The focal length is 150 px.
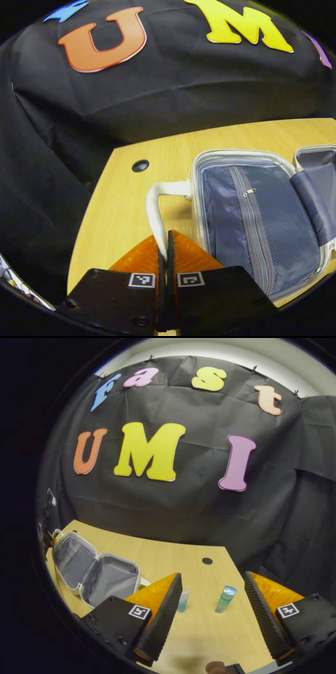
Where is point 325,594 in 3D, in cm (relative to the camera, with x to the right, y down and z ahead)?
(88.7, 60.3, 37.8)

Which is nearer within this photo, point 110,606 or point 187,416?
point 110,606

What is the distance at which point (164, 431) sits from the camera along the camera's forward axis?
68.0 centimetres

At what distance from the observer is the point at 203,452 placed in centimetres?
69.1

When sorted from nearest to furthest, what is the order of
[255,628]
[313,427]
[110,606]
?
[110,606]
[255,628]
[313,427]

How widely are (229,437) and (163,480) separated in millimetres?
402

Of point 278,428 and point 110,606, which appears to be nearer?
point 110,606

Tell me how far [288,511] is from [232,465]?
52.7cm

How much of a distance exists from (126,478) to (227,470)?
1.659 feet

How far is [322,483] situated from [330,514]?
22.1 centimetres

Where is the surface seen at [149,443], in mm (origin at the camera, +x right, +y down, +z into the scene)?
(-111, -347, 706)

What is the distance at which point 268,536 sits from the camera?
812 mm

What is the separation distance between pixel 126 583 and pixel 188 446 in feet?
2.327

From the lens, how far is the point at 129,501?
78.9cm

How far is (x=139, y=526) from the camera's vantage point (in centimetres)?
83.2

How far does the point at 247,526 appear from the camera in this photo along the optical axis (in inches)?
30.90

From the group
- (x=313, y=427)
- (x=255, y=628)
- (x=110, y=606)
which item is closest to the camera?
(x=110, y=606)

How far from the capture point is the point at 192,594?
0.501 metres

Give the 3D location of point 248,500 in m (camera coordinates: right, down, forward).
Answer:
(0.430, -0.038, 0.746)

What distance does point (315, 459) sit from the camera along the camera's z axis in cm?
55.0

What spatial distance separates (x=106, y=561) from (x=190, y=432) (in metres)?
0.742

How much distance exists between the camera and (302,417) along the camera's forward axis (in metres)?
0.573

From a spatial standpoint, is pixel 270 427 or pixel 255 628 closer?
pixel 255 628
